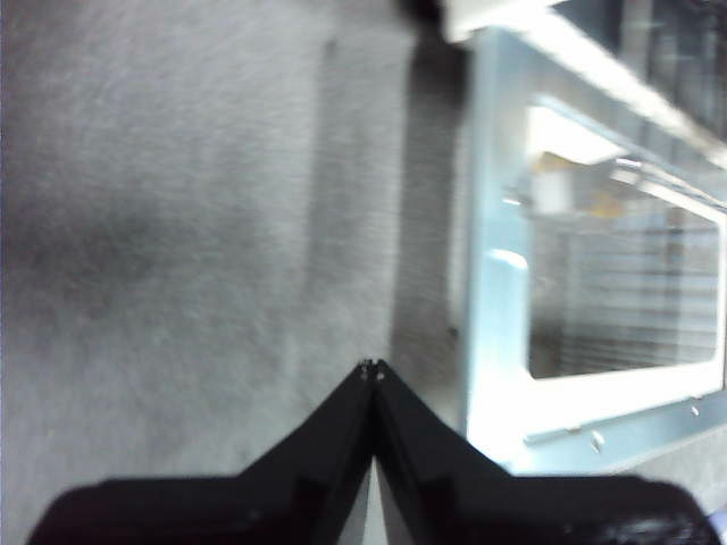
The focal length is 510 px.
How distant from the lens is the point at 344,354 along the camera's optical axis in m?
0.184

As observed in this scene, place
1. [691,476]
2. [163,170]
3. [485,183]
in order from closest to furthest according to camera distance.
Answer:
1. [163,170]
2. [485,183]
3. [691,476]

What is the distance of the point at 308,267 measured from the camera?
17.3cm

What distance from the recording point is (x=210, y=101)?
15.2 cm

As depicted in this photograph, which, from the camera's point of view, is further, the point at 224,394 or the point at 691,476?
the point at 691,476

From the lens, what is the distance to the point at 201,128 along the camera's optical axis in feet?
0.492

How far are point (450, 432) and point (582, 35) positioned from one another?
16.3 centimetres

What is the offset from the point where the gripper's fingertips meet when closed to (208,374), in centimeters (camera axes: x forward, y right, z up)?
(2.9, -4.9, 0.0)

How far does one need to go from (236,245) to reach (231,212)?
1.0 cm

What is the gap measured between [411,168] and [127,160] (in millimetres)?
105

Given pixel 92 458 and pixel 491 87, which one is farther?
pixel 491 87

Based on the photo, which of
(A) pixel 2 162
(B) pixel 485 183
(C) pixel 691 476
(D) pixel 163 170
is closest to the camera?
(A) pixel 2 162

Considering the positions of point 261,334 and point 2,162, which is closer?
point 2,162

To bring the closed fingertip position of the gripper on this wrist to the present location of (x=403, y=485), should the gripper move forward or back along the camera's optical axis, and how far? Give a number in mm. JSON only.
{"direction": "back", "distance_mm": 39}

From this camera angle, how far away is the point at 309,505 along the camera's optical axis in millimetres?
62

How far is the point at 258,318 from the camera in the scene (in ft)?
0.531

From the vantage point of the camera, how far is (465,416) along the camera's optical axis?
0.162m

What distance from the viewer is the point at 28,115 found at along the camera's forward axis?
124mm

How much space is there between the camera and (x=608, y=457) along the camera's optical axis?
218 millimetres

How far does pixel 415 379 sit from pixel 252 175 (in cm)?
10.2

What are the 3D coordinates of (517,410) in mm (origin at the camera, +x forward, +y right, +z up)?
(179, 50, -48)

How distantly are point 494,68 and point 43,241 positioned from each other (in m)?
0.144

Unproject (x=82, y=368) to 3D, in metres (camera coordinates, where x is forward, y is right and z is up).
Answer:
(0.131, -0.073, -0.024)

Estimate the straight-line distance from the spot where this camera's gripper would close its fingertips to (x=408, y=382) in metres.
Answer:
0.083

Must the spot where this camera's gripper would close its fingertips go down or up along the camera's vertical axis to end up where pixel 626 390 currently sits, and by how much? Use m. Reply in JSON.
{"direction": "down", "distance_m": 0.024}

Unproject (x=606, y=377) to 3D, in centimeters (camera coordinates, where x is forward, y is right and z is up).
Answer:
(22.5, 10.1, -4.5)
